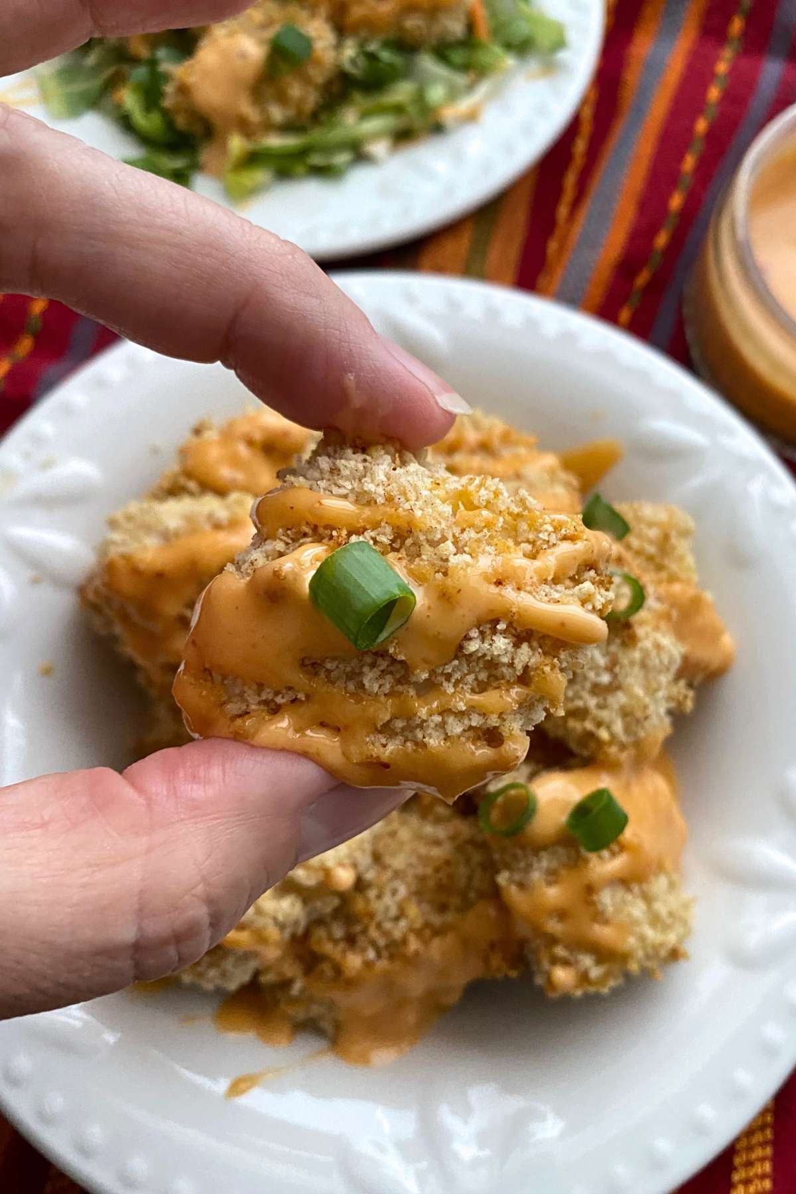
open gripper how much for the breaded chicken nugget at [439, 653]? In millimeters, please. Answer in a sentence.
Width-wise, the breaded chicken nugget at [439, 653] comes in at 50 mm.
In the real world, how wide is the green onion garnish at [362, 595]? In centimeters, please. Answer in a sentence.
A grasp on the green onion garnish at [362, 595] requires a jaw opening of about 0.9 cm.
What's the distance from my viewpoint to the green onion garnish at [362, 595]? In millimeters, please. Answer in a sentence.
From the viewpoint of this photo, the green onion garnish at [362, 595] is 176 mm away.
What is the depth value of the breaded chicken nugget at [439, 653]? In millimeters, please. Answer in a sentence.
The range from the camera to the breaded chicken nugget at [439, 653] is 183 mm.
